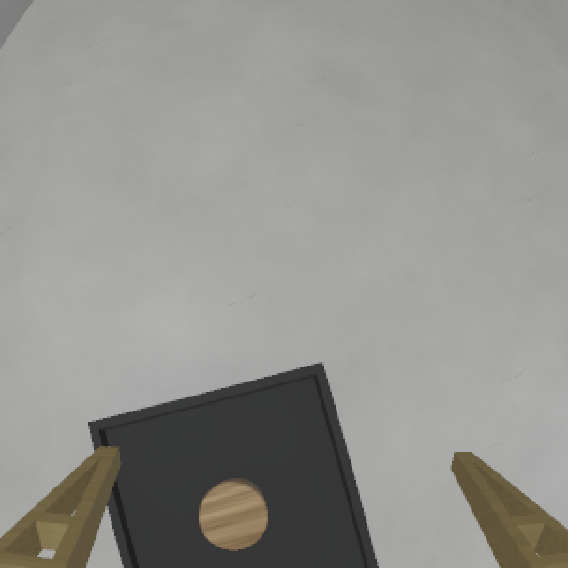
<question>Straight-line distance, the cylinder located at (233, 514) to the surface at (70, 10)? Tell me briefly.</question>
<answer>Roughly 36.3 cm.</answer>
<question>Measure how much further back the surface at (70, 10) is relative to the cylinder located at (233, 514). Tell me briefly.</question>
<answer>14.7 cm.</answer>
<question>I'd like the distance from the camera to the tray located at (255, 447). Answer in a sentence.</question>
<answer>Its depth is about 25.2 cm.</answer>
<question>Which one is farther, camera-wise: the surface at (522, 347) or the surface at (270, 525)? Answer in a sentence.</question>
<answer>The surface at (522, 347), it's more distant.</answer>
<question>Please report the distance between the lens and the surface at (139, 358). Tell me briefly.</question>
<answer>Close to 26.5 cm.</answer>
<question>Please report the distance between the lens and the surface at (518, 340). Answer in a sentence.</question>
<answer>It's roughly 28.1 cm from the lens.</answer>
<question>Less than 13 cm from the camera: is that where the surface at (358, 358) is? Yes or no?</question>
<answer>No.</answer>
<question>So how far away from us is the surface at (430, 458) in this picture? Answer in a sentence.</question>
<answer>It's about 25.7 cm away.</answer>
